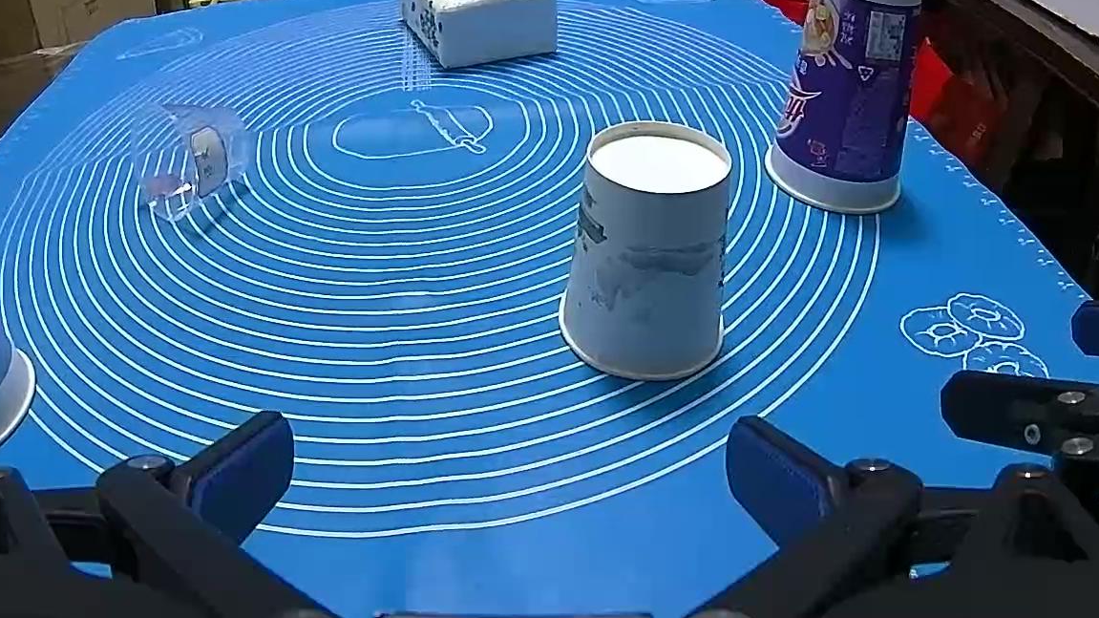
Q1. Is the pale blue-white cup at (647, 254) less than 0.12 metres wide? Write 1 for yes and 0 for no.
A1. 1

Q2. Destination is the tissue box at (477, 10). Moving the pale blue-white cup at (647, 254) there: closer to the camera or farther from the camera?
A2. farther

Q3. If the robot picked up the tall purple cup at (848, 96), which horizontal direction would it need to carry it to reach the tissue box at (477, 10)?
A3. left

Q4. i need to know: does the tissue box at (477, 10) go farther from the camera or closer to the camera when it's moved to the tall purple cup at (848, 96)?
A4. closer

Q5. On screen, must the pale blue-white cup at (647, 254) move down or up to reach the tall purple cup at (848, 96)?
A5. up

Q6. Is the tall purple cup at (848, 96) positioned on the right or on the left of the pale blue-white cup at (647, 254), as seen in the image?
A6. right

